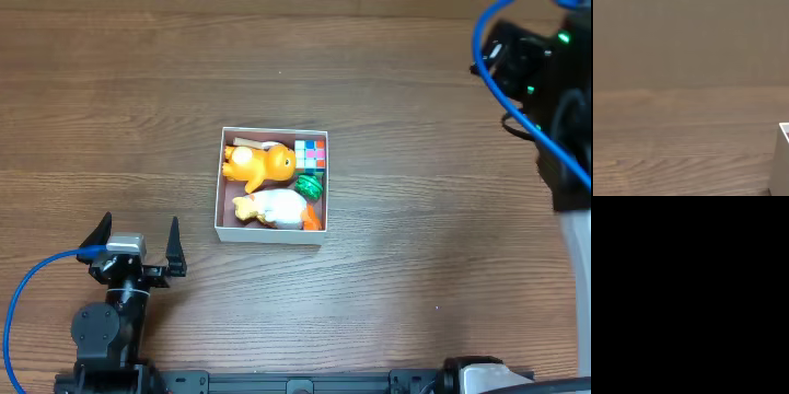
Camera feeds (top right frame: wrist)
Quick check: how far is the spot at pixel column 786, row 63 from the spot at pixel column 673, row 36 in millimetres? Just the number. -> 238
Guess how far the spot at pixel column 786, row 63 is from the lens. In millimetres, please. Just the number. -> 597
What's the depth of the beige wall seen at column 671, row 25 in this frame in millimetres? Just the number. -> 557
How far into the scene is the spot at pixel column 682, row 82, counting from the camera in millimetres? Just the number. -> 607
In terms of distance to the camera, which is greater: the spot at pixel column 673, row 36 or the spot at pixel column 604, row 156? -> spot at pixel column 673, row 36
